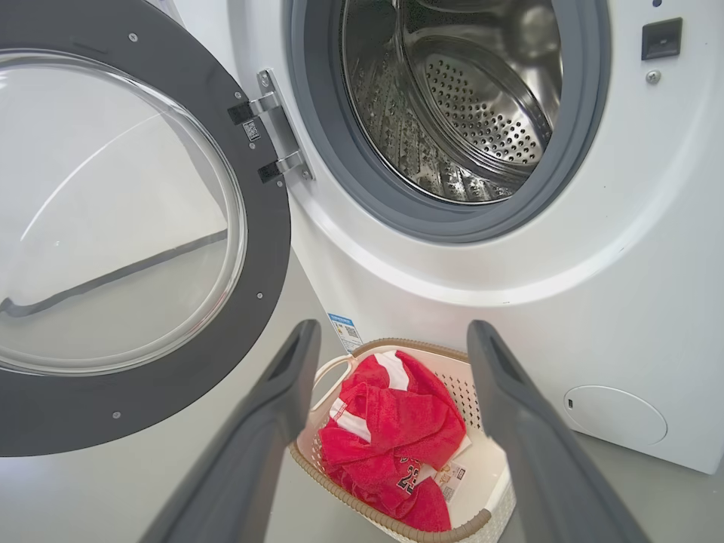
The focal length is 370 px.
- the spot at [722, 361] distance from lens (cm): 26.2
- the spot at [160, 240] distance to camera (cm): 38.0
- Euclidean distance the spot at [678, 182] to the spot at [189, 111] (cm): 41.8
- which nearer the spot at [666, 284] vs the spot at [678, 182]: spot at [678, 182]
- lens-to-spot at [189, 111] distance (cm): 36.2
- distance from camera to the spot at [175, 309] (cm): 40.2
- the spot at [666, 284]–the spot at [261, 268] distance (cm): 40.5
